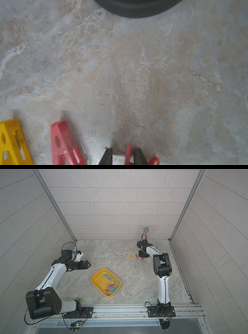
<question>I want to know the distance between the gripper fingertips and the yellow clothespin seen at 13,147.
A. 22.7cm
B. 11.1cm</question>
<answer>B</answer>
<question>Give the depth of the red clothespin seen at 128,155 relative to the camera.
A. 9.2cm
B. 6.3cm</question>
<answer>A</answer>
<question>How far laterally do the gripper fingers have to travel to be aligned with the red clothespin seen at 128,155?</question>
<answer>Right by 0.4cm.</answer>
